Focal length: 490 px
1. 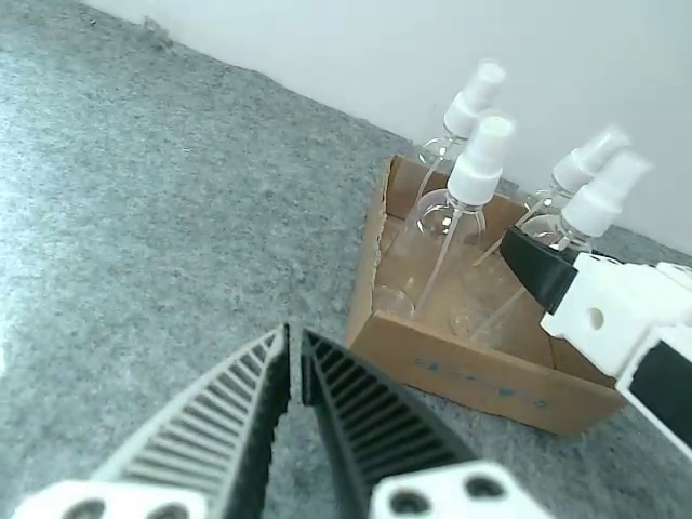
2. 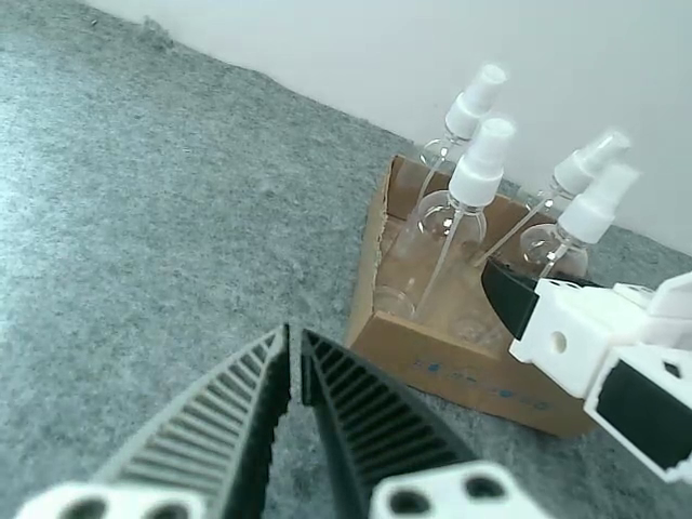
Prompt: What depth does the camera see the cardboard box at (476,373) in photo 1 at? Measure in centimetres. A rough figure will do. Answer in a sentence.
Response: It's about 27 cm away.

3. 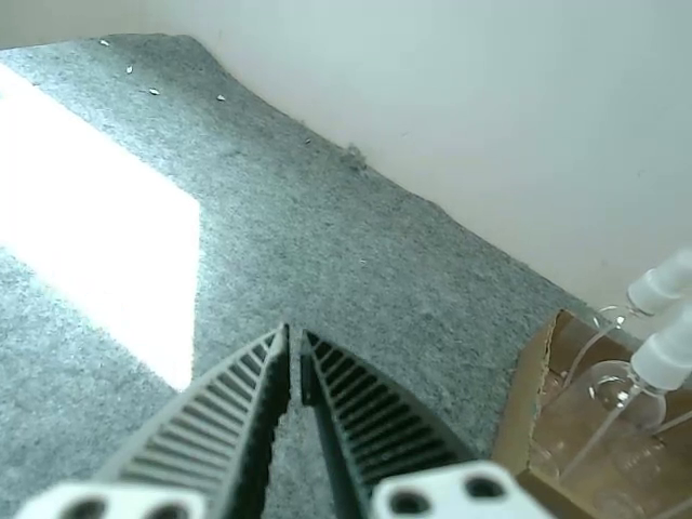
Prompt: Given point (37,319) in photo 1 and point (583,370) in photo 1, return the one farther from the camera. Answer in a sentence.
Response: The more distant is point (583,370) in photo 1.

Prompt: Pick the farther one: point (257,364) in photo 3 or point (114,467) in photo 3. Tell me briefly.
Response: Farther: point (257,364) in photo 3

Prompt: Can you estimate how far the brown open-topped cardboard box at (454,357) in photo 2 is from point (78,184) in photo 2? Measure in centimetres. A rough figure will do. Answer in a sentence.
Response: It's about 26 cm.

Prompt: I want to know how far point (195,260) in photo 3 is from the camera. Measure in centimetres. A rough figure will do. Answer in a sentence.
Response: It's about 33 cm away.

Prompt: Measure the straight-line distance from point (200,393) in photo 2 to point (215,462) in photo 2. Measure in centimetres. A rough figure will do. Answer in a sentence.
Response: I get 2 cm.

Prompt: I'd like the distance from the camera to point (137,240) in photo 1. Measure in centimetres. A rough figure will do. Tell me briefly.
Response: Roughly 31 cm.

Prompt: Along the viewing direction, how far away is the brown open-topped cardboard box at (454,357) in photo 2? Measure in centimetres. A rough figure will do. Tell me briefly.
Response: Roughly 27 cm.

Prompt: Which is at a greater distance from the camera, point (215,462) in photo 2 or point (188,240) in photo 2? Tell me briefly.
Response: Point (188,240) in photo 2.

